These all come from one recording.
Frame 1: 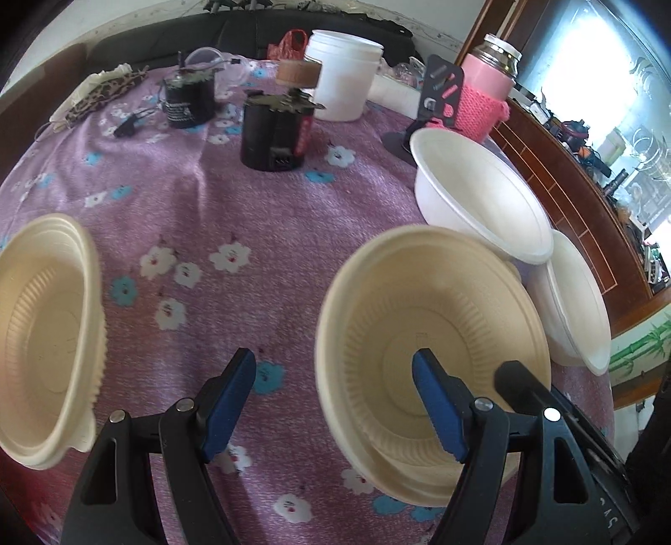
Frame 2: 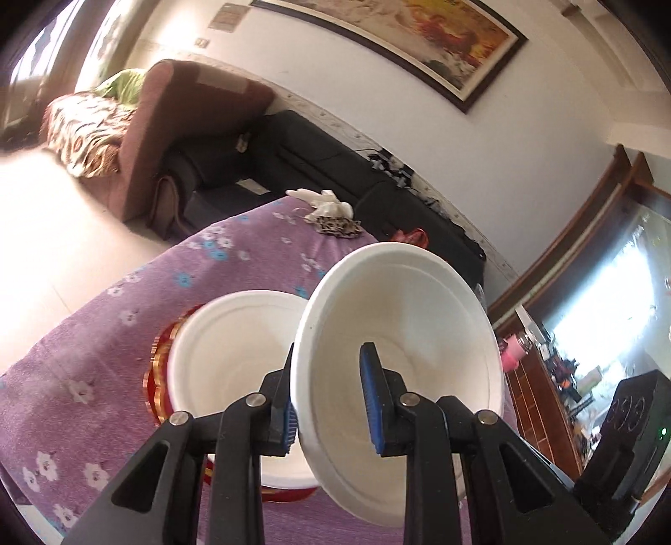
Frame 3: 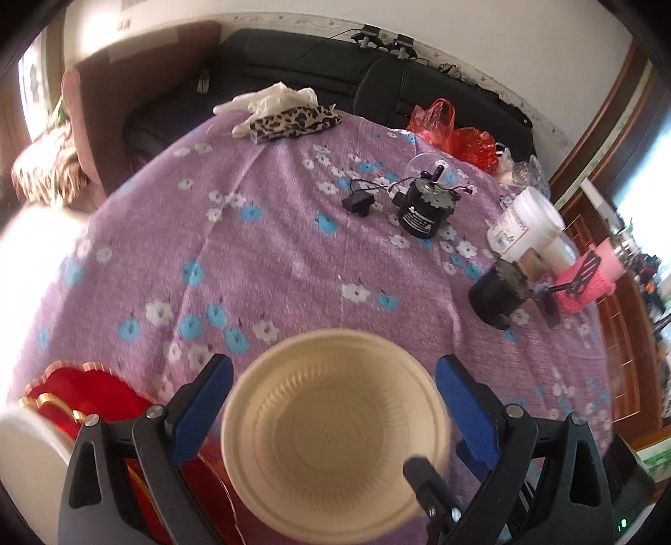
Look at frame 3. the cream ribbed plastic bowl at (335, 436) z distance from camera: 169 millimetres
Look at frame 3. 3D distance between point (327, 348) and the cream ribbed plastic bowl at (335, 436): 72 millimetres
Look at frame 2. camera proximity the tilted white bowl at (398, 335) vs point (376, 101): the tilted white bowl at (398, 335)
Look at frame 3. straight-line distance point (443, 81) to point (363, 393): 1362 millimetres
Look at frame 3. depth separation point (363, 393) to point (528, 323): 81 millimetres
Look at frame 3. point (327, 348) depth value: 166 millimetres
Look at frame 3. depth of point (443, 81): 877 millimetres
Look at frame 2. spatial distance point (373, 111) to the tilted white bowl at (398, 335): 1750 millimetres
